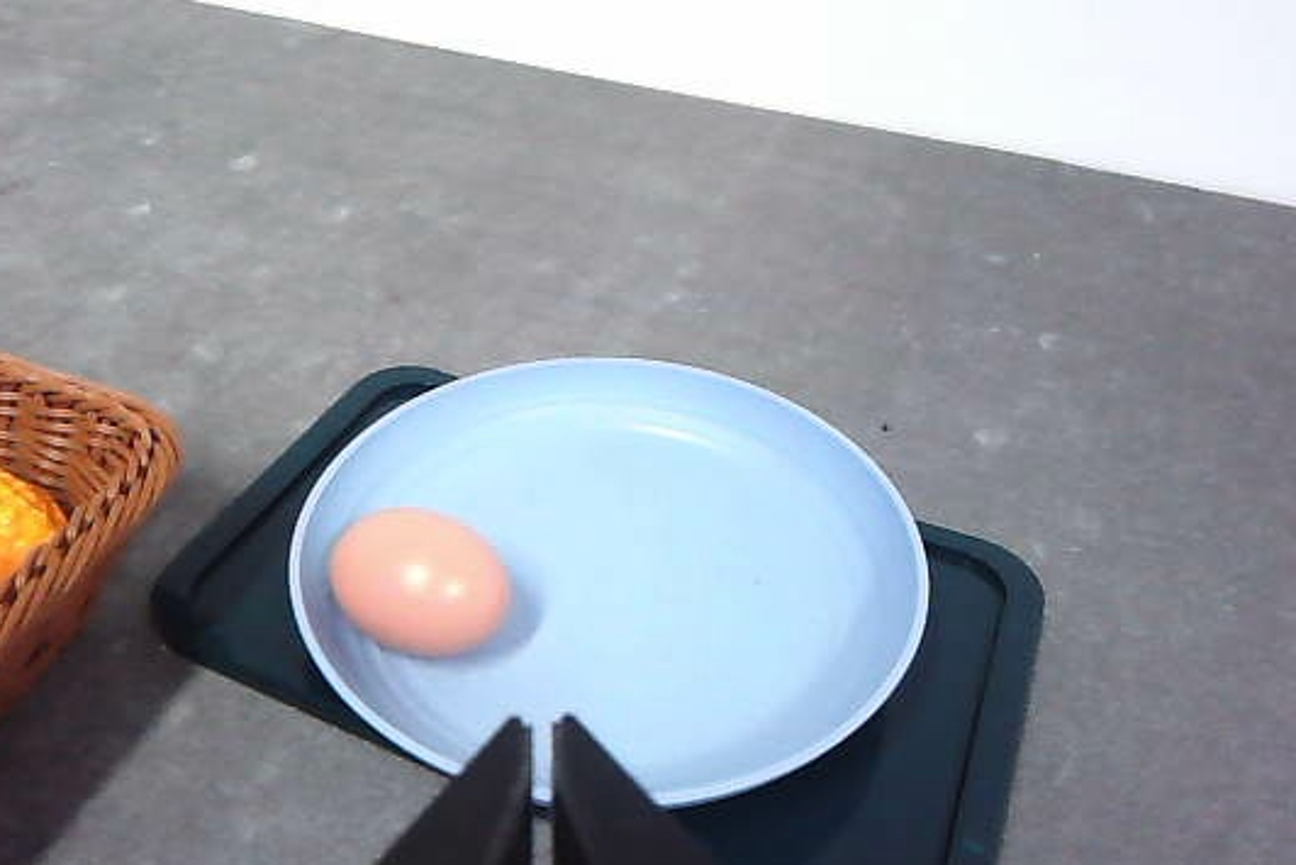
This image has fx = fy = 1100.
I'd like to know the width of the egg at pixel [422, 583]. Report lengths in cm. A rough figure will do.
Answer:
5 cm
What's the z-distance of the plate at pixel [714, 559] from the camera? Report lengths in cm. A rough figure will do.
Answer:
37 cm
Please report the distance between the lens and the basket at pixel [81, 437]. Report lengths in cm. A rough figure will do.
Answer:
35 cm
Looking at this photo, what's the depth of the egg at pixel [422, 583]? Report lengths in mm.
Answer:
318 mm
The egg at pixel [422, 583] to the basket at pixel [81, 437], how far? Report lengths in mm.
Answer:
125 mm
